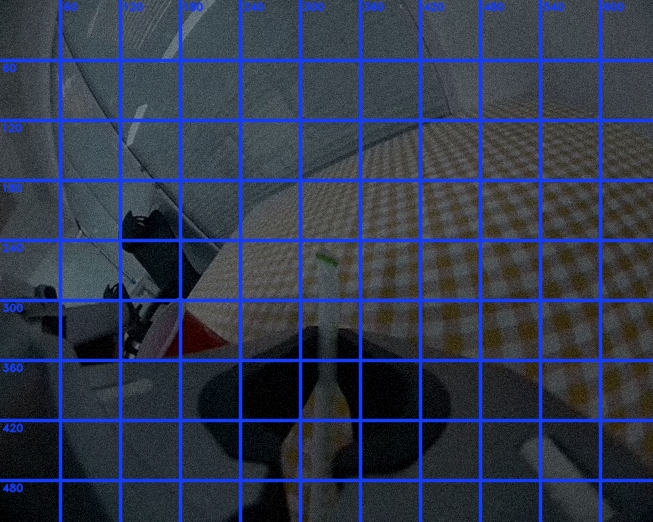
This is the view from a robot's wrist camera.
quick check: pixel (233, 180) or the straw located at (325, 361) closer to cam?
straw located at (325, 361)
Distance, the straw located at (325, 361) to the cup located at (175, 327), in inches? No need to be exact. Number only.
4
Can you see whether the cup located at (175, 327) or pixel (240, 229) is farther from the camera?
pixel (240, 229)
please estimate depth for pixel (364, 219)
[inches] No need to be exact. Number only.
8
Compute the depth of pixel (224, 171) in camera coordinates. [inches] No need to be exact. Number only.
22
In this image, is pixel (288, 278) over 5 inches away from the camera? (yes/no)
yes
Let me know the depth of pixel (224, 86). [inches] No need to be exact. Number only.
13
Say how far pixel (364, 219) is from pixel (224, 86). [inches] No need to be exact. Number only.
21
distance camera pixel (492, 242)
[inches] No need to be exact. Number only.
4
